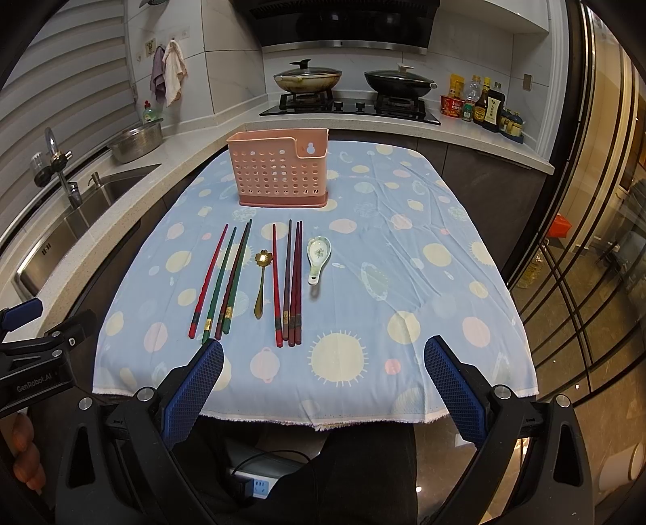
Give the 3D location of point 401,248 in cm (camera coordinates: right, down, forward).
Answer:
(12.6, -3.8, 39.8)

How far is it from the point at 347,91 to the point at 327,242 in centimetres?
122.2

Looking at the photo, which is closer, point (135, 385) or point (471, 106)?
point (135, 385)

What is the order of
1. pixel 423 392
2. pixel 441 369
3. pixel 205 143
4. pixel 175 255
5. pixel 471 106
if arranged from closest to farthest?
pixel 441 369 < pixel 423 392 < pixel 175 255 < pixel 205 143 < pixel 471 106

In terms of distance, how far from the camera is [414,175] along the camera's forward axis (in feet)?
1.942

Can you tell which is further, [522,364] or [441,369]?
[522,364]

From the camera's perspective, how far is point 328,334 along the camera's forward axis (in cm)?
29.6

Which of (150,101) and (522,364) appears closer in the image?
(522,364)

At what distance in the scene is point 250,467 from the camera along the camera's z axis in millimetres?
362

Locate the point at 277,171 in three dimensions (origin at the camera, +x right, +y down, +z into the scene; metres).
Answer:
(-0.086, -0.183, 0.430)

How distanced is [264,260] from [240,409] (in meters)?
0.217

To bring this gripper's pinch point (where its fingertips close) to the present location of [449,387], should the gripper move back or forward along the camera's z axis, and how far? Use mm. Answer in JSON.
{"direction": "back", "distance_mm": 46}

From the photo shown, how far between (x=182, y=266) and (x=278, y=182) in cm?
23.4

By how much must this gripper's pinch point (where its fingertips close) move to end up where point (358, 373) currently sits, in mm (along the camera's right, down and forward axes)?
(37, 77, 132)

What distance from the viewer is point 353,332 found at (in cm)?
29.7

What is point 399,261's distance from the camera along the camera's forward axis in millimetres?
378

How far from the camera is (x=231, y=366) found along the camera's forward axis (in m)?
0.265

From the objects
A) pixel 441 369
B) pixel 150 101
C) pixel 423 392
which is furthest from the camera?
pixel 150 101

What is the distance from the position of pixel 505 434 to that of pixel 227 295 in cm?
34.6

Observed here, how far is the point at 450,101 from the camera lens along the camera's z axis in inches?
36.31

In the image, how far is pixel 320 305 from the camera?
326 millimetres

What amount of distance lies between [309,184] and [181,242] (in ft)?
0.878

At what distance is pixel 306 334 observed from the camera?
0.298m

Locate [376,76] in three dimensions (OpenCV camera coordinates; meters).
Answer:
(0.220, -0.830, 0.815)

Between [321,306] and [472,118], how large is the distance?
1302mm

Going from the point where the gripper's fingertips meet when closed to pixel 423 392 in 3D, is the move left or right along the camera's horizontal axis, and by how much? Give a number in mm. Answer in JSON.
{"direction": "right", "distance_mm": 111}

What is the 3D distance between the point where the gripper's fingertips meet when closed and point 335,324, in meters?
0.179
